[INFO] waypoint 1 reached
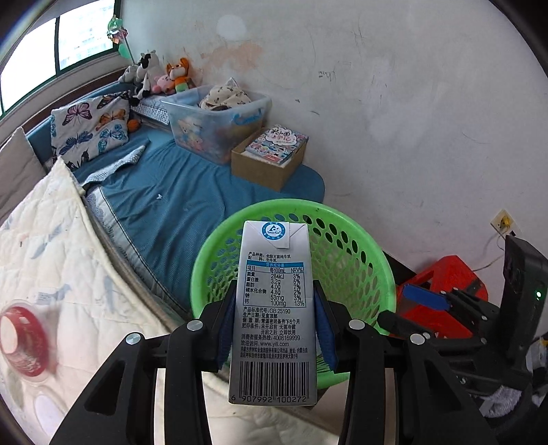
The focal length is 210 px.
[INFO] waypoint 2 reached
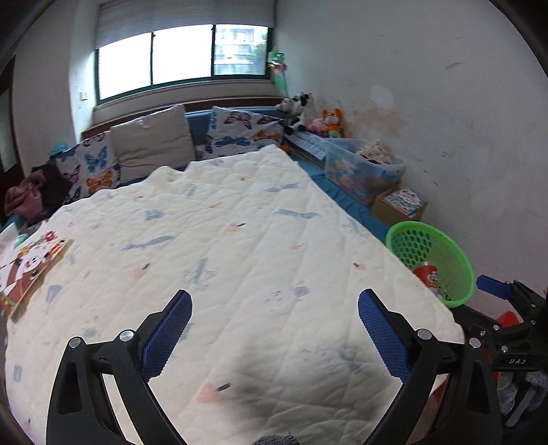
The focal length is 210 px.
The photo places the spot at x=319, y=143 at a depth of 53.1 in.
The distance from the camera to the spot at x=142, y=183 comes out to 19.5 in.
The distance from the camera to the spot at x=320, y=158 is 51.8 in.
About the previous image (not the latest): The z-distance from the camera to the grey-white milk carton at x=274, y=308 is 4.0 in.
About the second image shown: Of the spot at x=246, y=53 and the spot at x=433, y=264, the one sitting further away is the spot at x=246, y=53.
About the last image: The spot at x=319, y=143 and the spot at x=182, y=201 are 46.8 in apart.
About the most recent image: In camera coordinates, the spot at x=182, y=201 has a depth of 17.1 in.
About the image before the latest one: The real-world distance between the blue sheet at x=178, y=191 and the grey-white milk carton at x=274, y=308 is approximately 28.4 in.
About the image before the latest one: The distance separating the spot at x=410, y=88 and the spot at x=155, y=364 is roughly 32.2 in.
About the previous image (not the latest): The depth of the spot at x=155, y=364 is 2.4 in.
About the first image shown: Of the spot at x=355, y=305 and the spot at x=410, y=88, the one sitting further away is the spot at x=410, y=88.
